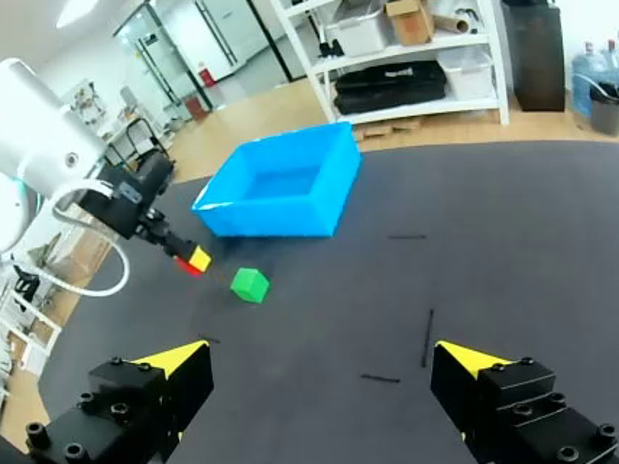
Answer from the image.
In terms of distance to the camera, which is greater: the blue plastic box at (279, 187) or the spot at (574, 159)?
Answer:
The blue plastic box at (279, 187)
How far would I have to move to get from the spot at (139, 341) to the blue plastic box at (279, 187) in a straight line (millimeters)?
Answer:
About 351 millimetres
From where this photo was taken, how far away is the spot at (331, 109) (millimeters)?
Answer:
About 1894 millimetres
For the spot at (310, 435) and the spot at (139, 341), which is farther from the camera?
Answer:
The spot at (139, 341)
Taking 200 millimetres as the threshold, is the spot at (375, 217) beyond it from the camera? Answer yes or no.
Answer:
Yes
